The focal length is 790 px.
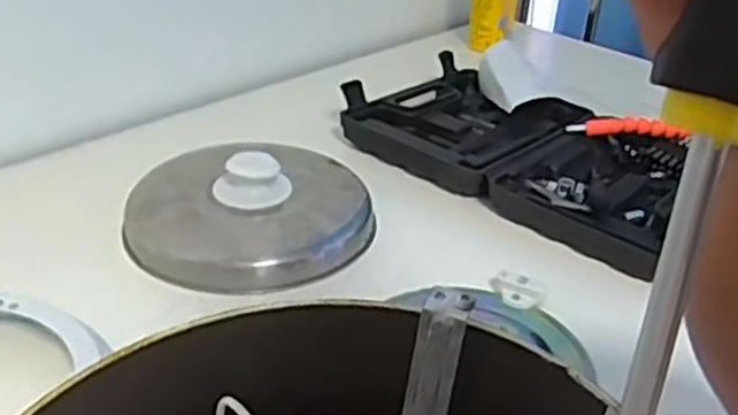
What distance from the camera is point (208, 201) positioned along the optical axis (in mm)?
607

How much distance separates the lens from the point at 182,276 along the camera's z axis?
0.571m

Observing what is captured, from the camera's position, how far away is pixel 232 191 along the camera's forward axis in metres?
0.619

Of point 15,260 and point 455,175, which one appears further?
point 455,175

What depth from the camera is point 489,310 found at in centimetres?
53.9

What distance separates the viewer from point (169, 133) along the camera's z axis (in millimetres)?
768

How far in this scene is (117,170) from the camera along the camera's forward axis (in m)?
0.693

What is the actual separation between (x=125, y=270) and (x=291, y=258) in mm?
117

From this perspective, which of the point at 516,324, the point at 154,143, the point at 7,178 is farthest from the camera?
the point at 154,143

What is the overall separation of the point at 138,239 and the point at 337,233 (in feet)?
0.462

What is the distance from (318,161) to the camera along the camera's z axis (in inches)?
26.72

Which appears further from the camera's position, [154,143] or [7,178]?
[154,143]

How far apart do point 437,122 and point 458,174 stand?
5.04 inches

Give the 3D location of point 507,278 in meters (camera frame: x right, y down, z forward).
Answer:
(0.100, 0.051, 0.560)

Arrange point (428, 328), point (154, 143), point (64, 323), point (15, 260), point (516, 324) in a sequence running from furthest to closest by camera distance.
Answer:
point (154, 143)
point (15, 260)
point (516, 324)
point (64, 323)
point (428, 328)

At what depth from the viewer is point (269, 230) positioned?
1.904 feet

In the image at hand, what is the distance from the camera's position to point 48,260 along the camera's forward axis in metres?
0.586

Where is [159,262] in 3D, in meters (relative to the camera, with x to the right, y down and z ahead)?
(-0.147, 0.039, 0.576)

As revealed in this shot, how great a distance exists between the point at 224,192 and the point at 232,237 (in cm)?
5.8

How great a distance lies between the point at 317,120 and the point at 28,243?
13.16 inches

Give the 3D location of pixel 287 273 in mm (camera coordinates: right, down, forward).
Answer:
(-58, 48, 580)

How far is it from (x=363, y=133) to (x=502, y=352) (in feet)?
1.532

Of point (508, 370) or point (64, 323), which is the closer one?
point (508, 370)
